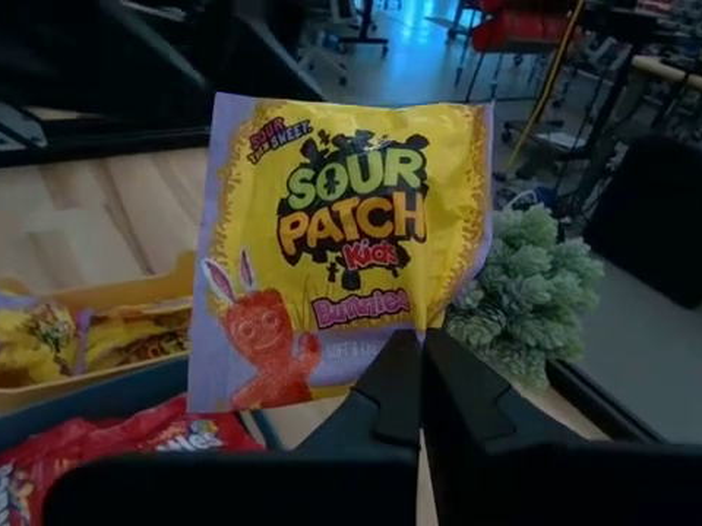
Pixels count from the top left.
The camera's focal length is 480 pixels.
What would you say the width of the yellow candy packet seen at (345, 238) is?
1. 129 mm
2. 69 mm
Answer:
2
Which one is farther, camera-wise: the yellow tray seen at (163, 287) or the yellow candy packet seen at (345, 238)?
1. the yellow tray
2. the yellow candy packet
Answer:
1
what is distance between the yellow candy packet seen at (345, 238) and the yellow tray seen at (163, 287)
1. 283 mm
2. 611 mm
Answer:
1
